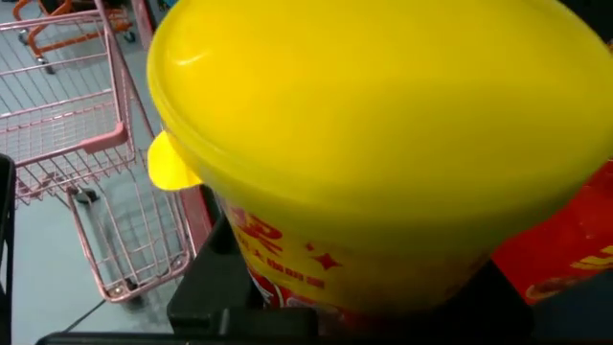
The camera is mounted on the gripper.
**Question:** Let me know the depth of the surface at <62, 224>.
Options: 1.27 m | 0.58 m
**Answer:** 1.27 m

**Question:** How much farther away does the surface at <93, 202> sit than the surface at <562, 264>?
Options: 1.67 m | 1.15 m
**Answer:** 1.15 m

**Question:** When you look at this picture and think about how far things are from the camera, which would you say is nearer, the surface at <586, 233> or the surface at <26, 218>?
Options: the surface at <26, 218> | the surface at <586, 233>
**Answer:** the surface at <586, 233>

**Question:** Give the depth of the surface at <140, 198> relative to the camera.
Options: 1.31 m | 2.23 m
**Answer:** 1.31 m

**Question:** Guess how far the surface at <128, 257> is from the lens.
Options: 0.46 m | 1.14 m | 1.79 m | 0.73 m
**Answer:** 1.14 m

